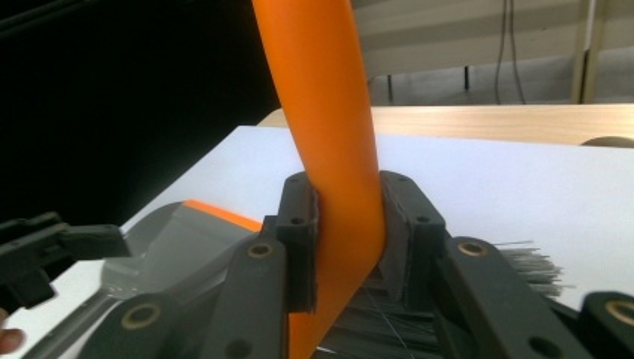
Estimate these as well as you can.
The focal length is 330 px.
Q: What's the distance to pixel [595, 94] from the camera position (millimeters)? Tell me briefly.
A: It's roughly 1236 millimetres from the lens.
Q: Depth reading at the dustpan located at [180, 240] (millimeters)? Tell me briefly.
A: The camera is 408 millimetres from the dustpan located at [180, 240].
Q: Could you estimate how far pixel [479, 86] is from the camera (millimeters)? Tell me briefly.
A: 1593 millimetres or so.
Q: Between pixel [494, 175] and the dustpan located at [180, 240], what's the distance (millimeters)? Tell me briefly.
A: Around 363 millimetres, point to point.
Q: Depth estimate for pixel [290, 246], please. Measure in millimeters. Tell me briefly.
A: 73 millimetres from the camera.
